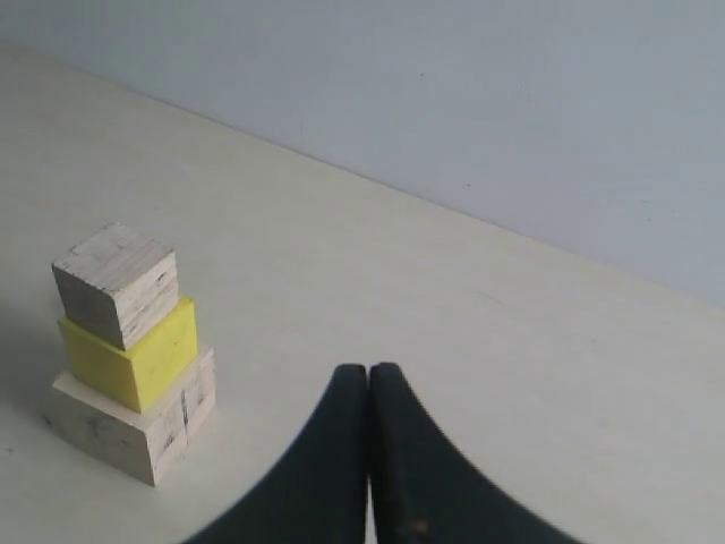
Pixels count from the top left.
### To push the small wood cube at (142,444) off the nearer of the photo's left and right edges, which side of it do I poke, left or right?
Right.

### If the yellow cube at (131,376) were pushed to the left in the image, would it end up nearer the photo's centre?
No.

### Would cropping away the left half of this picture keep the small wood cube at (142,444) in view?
No.

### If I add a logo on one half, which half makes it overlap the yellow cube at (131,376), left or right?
Left.

